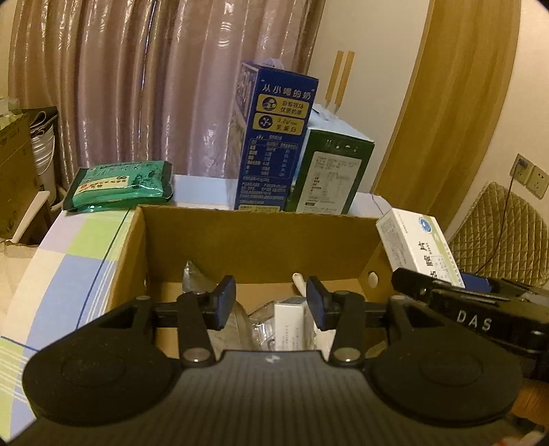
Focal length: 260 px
Find the real distance, not the image one, between the spot at (x=89, y=199) and the spot at (x=329, y=226). Round it.
Approximately 17 in.
Find the real distance, not the image one, between the spot at (x=361, y=61) and the spot at (x=420, y=317). Round it.
Approximately 36 in.
Find the real distance, not the image one, between the spot at (x=249, y=82) and the spot at (x=296, y=54). Round it.
Approximately 40 in.
As seen in the photo, which lies farther from the camera: the spot at (x=314, y=142) or the spot at (x=361, y=61)?
The farther one is the spot at (x=361, y=61).
Quick one: the spot at (x=329, y=226) nearer the lens than the spot at (x=296, y=54)? Return a boolean.
true
how far away is the spot at (x=89, y=199) from the camera in this shot
Round it.
Estimated at 15 in.
